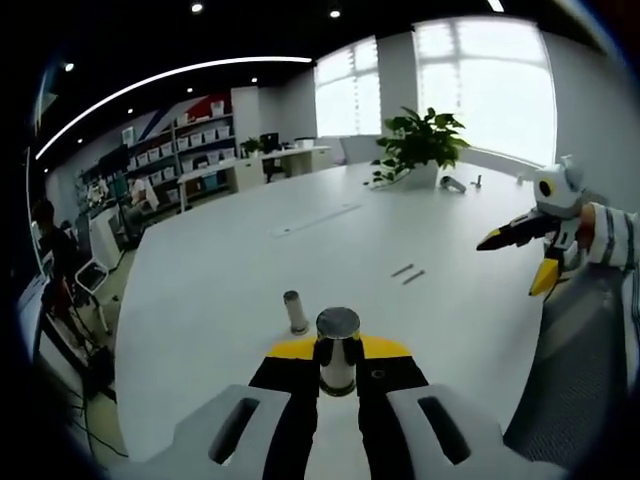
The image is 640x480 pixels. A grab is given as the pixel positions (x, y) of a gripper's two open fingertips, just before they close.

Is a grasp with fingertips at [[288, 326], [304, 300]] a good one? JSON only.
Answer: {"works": true}

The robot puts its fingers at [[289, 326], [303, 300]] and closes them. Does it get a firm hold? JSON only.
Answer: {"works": true}

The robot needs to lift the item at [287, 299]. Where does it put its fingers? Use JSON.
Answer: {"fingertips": [[278, 306], [315, 318]]}

